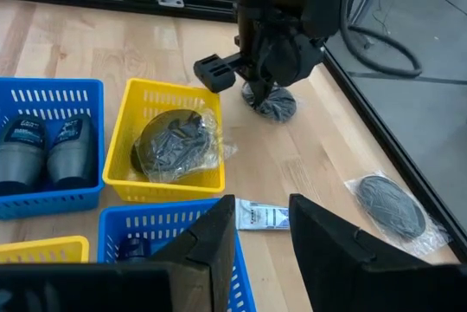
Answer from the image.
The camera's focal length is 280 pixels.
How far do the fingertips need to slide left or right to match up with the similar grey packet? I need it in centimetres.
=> left: 7.3
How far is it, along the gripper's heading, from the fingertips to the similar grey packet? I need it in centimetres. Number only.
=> 18.6
